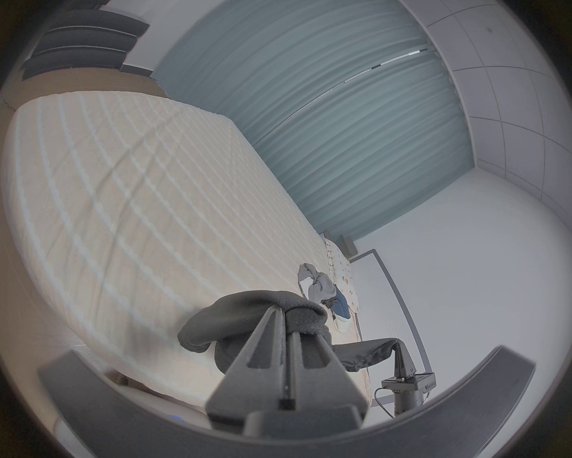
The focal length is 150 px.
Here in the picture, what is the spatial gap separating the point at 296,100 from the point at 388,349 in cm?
173.0

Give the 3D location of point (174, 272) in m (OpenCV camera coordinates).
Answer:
(-0.232, 0.092, 0.277)

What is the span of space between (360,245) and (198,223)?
1927mm

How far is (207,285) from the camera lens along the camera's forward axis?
0.331 meters

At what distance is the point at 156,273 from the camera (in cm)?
24.2

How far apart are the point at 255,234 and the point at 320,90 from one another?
1.467 m

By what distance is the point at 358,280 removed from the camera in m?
1.481

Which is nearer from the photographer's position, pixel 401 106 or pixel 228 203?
pixel 228 203

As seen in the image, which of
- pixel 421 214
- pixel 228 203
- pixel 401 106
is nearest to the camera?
pixel 228 203

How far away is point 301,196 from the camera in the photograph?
170.8 centimetres

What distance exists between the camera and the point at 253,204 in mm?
727

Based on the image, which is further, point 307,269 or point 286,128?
point 286,128

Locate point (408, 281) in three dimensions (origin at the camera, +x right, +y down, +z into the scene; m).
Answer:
(1.101, 0.469, 1.111)

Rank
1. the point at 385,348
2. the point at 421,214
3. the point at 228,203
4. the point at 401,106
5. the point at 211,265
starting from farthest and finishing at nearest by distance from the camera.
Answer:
the point at 421,214
the point at 401,106
the point at 228,203
the point at 211,265
the point at 385,348

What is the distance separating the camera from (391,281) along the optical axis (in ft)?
4.006

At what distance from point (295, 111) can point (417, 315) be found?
201.8 cm

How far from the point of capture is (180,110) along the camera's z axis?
1.808 ft

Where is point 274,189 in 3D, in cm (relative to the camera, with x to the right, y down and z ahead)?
(-7.8, -29.9, 115.2)

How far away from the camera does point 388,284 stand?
4.012 ft

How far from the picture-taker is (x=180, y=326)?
22.8 cm

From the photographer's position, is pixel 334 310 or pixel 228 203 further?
pixel 334 310

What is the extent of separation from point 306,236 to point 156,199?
1.013 metres

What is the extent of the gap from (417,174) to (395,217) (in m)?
0.607
